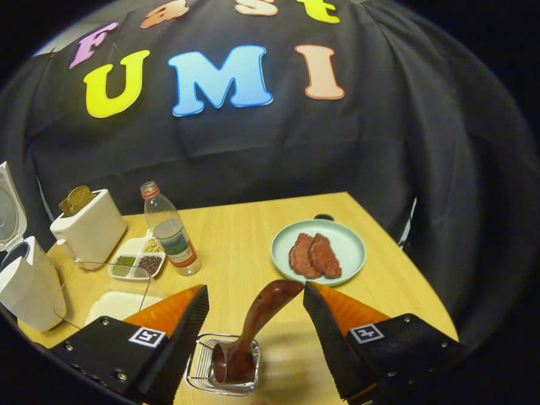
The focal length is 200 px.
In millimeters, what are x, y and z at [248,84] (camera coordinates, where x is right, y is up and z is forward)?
(-63, 447, 537)

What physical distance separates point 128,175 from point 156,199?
482 mm

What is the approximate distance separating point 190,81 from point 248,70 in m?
0.203

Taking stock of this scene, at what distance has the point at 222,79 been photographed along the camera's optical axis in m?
0.514

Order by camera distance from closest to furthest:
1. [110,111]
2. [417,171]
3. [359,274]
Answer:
[359,274] → [110,111] → [417,171]

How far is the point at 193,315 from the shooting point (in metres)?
0.094

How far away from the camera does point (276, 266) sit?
351 millimetres

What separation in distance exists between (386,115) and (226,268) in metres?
0.843

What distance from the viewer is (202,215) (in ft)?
1.885

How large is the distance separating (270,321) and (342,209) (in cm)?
40.9

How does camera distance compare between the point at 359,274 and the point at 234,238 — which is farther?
the point at 234,238

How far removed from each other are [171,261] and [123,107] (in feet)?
2.096

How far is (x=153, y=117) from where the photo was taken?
0.525 metres

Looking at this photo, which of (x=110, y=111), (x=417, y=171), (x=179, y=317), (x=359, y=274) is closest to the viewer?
(x=179, y=317)

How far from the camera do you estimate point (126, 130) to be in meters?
0.517

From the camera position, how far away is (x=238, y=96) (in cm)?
55.0

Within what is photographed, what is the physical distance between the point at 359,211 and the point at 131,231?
2.335 ft

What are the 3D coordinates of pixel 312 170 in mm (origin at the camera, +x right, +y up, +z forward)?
(155, 131, 689)

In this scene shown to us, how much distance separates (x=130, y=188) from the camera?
611 mm

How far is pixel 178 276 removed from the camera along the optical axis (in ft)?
1.162

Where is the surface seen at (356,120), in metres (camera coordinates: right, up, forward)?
(0.336, 0.353, 0.631)

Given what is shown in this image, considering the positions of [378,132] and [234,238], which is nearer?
[234,238]

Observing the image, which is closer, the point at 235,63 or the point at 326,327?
the point at 326,327
